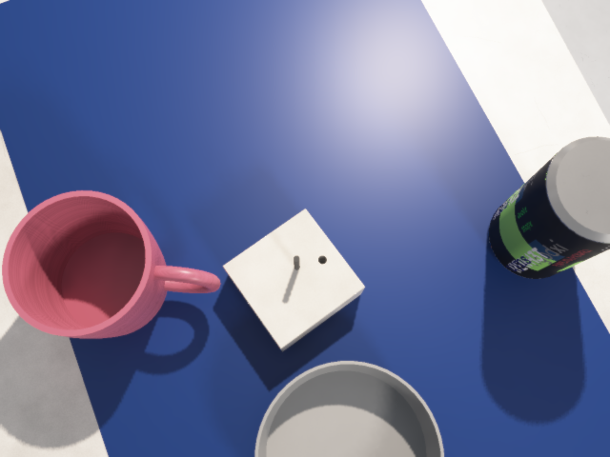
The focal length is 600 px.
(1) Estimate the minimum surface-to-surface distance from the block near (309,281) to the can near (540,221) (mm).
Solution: 106
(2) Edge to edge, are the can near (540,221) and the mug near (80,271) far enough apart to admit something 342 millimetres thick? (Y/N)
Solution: N.
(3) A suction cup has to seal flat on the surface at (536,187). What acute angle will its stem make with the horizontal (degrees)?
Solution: 0
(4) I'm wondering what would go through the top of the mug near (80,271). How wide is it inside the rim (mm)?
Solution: 87
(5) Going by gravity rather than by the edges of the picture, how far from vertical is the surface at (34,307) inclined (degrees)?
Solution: 3
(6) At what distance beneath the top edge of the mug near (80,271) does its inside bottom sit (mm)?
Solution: 72
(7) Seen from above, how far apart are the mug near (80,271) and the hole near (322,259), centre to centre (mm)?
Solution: 157
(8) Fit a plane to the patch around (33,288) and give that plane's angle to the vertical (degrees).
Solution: 4
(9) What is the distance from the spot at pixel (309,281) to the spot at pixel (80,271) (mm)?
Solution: 174
